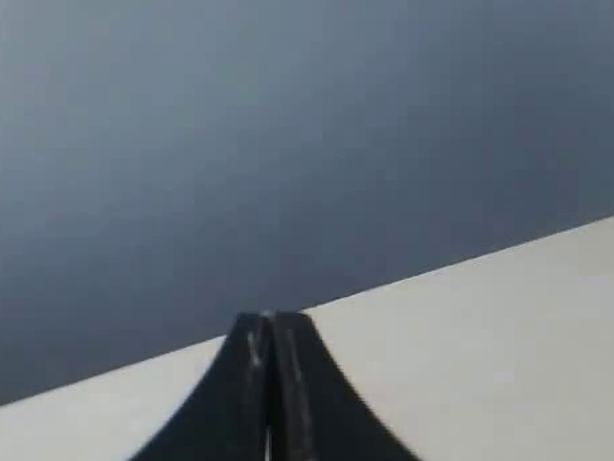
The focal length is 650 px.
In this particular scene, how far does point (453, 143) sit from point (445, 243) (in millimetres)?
150

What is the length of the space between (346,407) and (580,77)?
930 mm

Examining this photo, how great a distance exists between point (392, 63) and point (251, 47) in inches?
7.40

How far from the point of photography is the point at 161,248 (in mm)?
912

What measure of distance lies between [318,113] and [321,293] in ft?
0.879

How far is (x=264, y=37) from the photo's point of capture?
826 millimetres

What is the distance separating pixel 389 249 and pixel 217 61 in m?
0.364

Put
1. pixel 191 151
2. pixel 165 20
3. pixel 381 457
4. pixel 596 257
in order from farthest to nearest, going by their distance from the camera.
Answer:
1. pixel 191 151
2. pixel 165 20
3. pixel 596 257
4. pixel 381 457

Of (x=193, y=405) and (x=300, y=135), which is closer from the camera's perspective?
(x=193, y=405)

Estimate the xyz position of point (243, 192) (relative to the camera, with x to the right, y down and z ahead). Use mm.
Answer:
(-88, -52, 898)

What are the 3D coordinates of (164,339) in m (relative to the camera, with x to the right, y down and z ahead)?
(-0.208, 0.158, 0.964)

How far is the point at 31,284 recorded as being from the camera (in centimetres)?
90.5

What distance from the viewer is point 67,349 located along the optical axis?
3.116 feet

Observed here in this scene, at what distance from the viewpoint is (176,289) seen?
0.937 m

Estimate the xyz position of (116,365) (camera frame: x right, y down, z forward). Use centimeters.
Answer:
(-27.9, 19.7, 97.0)

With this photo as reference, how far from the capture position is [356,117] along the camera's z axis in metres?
0.882

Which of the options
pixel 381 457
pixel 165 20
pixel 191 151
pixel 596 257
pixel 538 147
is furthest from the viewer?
pixel 538 147

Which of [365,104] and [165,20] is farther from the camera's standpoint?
[365,104]

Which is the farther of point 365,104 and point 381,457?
point 365,104

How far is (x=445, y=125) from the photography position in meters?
0.905

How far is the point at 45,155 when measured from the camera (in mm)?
842

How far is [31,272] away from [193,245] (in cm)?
22.5

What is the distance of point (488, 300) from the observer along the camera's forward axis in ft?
2.112
